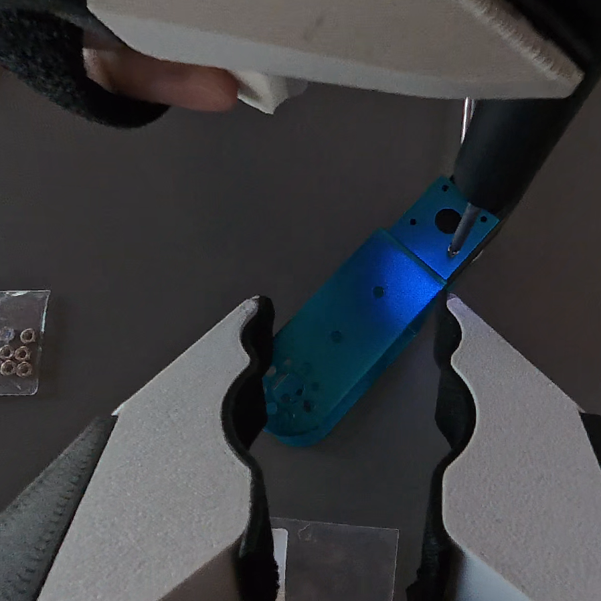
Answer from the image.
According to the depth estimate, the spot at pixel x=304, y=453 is 0.189 m from the camera.
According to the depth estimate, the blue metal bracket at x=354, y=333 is 0.149 m from the camera.
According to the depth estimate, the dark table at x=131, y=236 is 0.219 m from the camera.
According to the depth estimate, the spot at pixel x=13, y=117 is 0.239 m from the camera.
